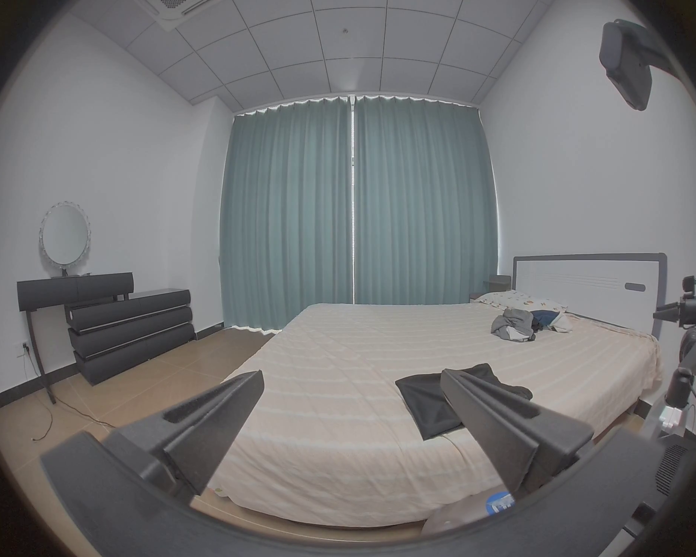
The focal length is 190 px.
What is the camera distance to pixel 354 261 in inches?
79.57

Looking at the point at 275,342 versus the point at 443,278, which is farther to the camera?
the point at 443,278

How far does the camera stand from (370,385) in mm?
515

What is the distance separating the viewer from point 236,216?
6.796 feet

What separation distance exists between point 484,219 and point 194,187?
3221 millimetres

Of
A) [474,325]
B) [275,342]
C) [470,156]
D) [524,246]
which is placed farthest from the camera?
[470,156]

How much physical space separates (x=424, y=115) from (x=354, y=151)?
104.7 cm

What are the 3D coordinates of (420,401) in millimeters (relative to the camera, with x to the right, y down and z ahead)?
(176, 299, 404)

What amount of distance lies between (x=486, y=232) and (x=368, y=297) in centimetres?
156.9

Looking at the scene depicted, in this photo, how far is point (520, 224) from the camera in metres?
1.49

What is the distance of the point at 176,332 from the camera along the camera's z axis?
1.46m

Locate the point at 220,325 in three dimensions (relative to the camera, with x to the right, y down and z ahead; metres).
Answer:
(-1.572, 0.577, 2.084)

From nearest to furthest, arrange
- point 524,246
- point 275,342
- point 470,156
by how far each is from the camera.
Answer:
point 275,342 → point 524,246 → point 470,156

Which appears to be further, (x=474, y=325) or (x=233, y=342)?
(x=233, y=342)

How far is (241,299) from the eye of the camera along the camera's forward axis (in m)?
2.13

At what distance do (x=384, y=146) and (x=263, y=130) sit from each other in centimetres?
155.3

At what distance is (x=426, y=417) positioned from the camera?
348 mm

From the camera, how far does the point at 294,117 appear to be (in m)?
1.95

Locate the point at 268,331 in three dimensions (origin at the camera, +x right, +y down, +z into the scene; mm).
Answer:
(-941, 627, 2147)

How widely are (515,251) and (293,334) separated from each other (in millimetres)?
2181

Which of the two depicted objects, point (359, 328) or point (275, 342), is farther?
point (359, 328)

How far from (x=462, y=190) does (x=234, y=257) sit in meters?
2.75

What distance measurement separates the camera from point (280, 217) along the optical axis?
2036mm
